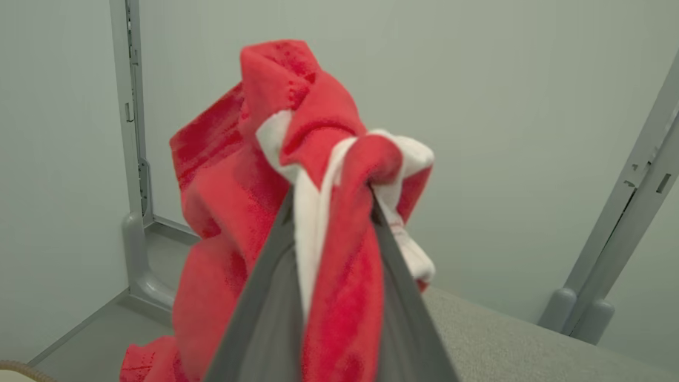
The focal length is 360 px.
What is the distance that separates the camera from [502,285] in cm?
74.6

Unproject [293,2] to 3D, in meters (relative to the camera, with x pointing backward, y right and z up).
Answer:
(-0.627, -0.084, 0.346)

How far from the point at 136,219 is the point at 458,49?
66.7 centimetres

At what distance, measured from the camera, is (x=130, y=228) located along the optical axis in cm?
67.9

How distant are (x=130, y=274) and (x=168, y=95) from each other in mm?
400

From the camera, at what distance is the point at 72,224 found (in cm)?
57.1

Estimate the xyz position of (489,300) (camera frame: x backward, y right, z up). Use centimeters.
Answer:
(-76.7, 30.1, -21.9)

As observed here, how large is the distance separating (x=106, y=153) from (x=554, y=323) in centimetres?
87.3

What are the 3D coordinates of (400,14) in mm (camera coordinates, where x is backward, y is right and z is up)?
(-585, 104, 296)

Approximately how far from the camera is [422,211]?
728 mm

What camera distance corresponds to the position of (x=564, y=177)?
2.039 ft

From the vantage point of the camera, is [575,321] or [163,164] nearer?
[575,321]

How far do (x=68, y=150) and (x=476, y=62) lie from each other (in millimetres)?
659

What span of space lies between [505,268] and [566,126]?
0.29 metres

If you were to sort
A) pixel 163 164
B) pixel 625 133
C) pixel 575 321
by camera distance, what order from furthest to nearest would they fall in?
pixel 163 164, pixel 575 321, pixel 625 133

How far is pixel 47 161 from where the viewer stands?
0.50m

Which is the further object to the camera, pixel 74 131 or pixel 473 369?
pixel 74 131

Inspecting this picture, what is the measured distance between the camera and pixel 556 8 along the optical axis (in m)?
0.52

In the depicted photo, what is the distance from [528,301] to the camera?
743 mm

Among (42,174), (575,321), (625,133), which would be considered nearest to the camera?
(42,174)

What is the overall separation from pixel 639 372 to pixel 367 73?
0.54 m

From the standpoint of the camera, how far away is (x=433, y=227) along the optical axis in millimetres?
738

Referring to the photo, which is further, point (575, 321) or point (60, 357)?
point (575, 321)
